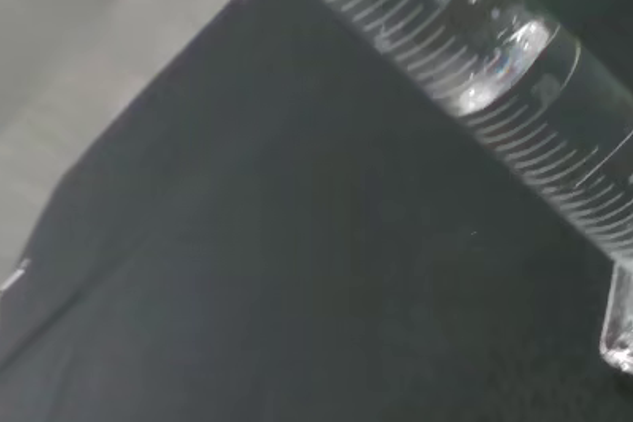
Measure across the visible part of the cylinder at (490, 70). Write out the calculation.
True span ~ 2.7 cm
Endpoints: (449, 115), (546, 12)
Span in pixels = sqrt((546 - 449)**2 + (115 - 12)**2) = 141 px
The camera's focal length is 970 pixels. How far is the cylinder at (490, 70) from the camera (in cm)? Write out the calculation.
Distance from the camera = focal length * true span / span in pixels = 970 * 2.7 / 141 = 18.6 cm
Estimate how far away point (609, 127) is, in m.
0.193
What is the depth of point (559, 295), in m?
0.266
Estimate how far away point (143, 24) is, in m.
1.917
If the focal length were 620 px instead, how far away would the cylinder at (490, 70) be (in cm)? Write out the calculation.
Distance from the camera = focal length * true span / span in pixels = 620 * 2.7 / 141 = 11.9 cm
